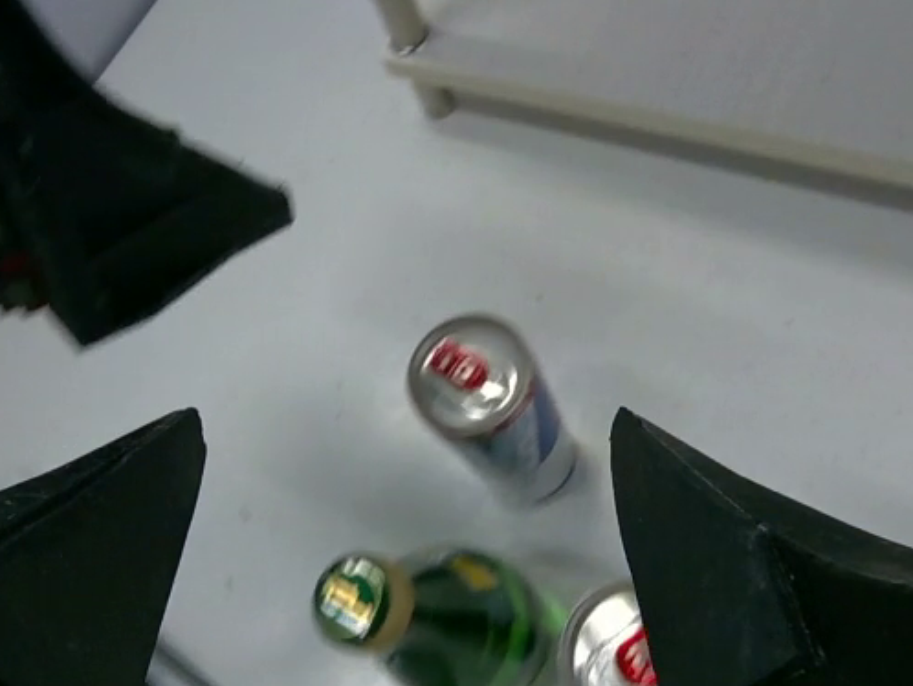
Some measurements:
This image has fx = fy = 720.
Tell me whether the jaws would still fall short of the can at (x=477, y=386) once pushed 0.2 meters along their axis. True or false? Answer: False.
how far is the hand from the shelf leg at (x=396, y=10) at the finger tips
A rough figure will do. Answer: I estimate 0.37 meters.
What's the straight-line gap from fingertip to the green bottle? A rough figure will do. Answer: roughly 0.12 meters
